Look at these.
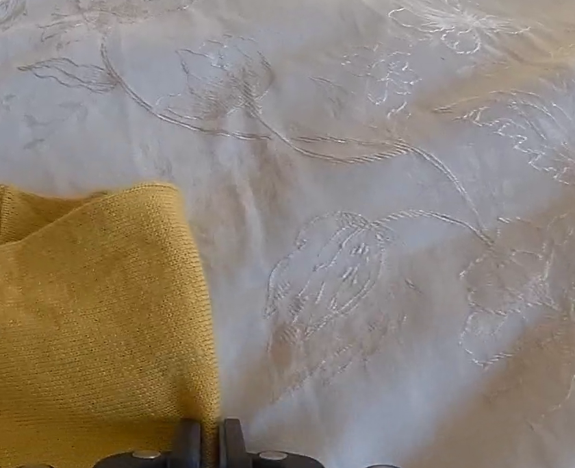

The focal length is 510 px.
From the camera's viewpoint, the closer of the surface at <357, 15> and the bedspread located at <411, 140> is the bedspread located at <411, 140>.
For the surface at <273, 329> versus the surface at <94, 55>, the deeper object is the surface at <94, 55>.
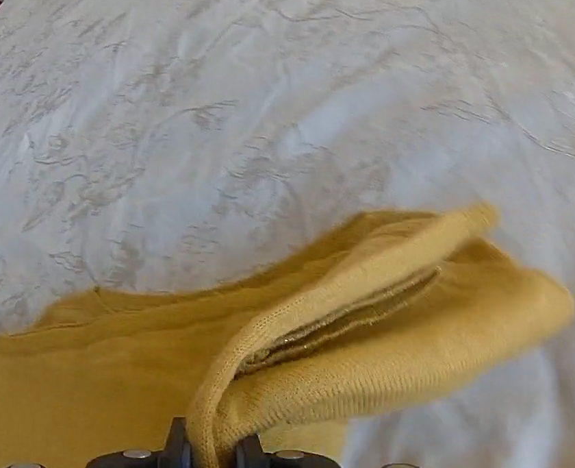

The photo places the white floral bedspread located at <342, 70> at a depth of 14.1 inches.
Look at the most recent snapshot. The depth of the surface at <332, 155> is 12.7 inches.
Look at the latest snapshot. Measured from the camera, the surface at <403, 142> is 11.8 inches away.
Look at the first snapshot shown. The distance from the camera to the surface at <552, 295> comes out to 6.3 inches.
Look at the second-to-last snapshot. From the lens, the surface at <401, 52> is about 8.8 inches away.
